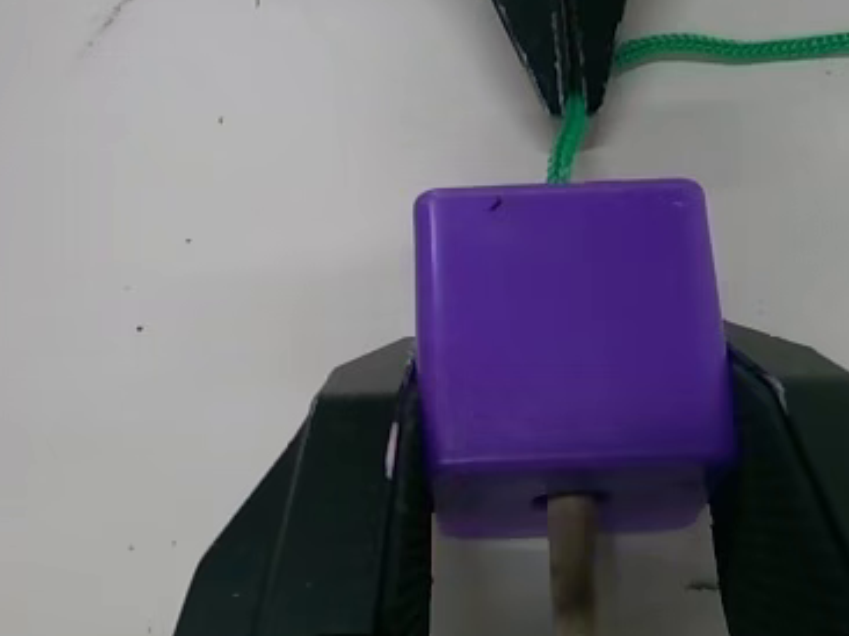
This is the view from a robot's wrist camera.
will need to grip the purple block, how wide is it That'd be about 27 millimetres.
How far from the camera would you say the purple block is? The purple block sits about 82 millimetres away.
